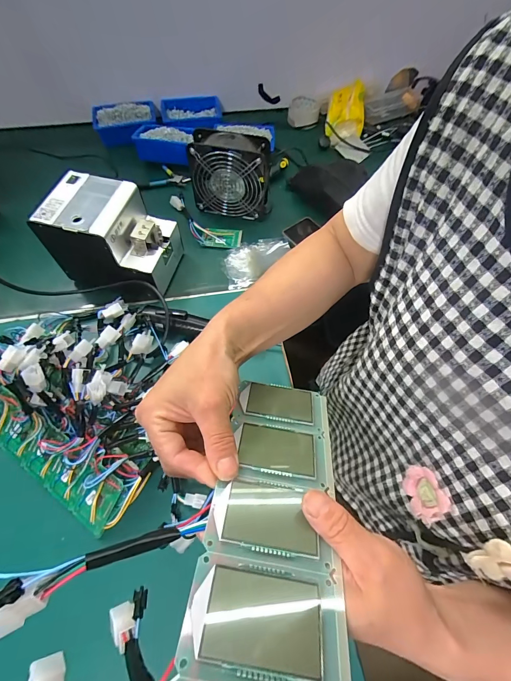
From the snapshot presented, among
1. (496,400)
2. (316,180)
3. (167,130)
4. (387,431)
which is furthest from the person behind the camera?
(167,130)

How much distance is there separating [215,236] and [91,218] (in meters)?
0.235

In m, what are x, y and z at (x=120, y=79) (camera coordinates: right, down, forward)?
(-0.402, -0.777, 0.929)

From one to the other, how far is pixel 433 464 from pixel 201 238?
56.1 cm

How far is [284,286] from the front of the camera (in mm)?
289

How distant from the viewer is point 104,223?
462mm

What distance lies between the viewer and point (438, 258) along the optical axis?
0.199 meters

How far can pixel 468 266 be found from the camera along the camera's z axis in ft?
0.595

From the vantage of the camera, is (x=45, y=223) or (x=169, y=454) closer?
(x=169, y=454)

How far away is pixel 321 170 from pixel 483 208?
53.9cm

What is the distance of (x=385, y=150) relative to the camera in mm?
776

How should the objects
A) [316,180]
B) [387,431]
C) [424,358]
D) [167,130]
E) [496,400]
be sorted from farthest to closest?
[167,130], [316,180], [387,431], [424,358], [496,400]

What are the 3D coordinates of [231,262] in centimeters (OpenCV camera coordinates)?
(-4.7, -15.2, 61.1)

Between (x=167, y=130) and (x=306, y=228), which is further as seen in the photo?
(x=167, y=130)

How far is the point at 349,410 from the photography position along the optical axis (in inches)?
12.52

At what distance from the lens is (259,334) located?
0.885ft

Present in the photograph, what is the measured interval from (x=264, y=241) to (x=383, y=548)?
537mm

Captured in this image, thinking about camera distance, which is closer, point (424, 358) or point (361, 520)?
point (424, 358)

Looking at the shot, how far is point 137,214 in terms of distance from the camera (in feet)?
1.766

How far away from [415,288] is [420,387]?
68 millimetres

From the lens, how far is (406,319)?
21.9 cm

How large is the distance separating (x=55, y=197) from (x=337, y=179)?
0.500 metres

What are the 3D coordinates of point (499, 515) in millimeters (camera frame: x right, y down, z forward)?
(137, 98, 175)
